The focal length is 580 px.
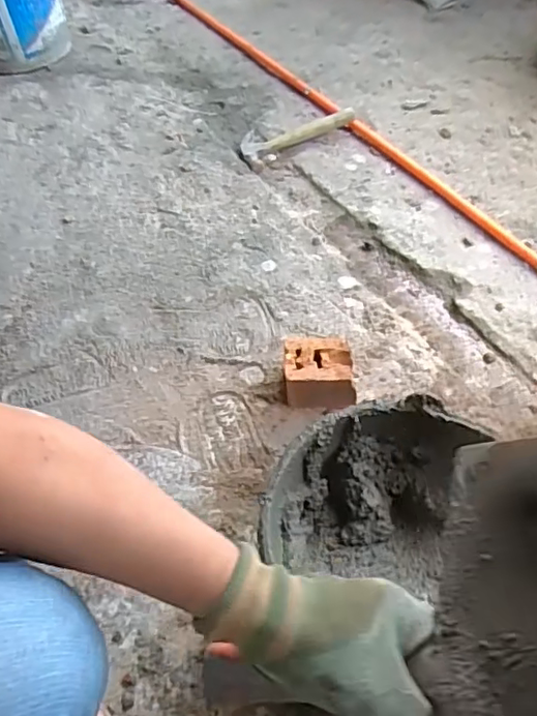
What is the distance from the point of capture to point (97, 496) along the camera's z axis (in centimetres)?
33.4

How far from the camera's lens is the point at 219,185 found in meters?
1.151

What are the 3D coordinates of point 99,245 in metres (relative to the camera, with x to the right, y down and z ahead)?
(-0.303, -0.202, 1.029)

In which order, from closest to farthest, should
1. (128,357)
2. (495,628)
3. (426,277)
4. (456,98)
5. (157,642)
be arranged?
(495,628)
(157,642)
(128,357)
(426,277)
(456,98)

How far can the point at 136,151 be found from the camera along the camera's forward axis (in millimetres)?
1204

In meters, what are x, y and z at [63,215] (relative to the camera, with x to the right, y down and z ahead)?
(-0.387, -0.269, 1.078)

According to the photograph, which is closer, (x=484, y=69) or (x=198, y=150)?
(x=198, y=150)

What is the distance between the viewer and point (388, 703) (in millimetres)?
314

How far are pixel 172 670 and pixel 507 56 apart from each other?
5.238 ft

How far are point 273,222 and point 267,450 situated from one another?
0.490m

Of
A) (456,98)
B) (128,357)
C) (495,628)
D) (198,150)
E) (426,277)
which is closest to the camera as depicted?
(495,628)

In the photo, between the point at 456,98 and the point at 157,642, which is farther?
the point at 456,98

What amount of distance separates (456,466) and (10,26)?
4.610 feet

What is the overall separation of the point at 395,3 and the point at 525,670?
1.877 meters

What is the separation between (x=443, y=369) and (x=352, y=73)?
0.908 meters

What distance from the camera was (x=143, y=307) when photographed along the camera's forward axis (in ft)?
3.084

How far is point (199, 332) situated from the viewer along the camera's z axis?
91.2 cm

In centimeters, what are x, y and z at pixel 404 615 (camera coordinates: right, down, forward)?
(7.6, 14.5, 33.8)

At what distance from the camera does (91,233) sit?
1.049 m

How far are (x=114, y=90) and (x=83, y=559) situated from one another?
129.3 centimetres

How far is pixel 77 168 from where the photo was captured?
1171 millimetres

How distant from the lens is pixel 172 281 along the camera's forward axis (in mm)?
976

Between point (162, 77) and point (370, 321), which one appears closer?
point (370, 321)
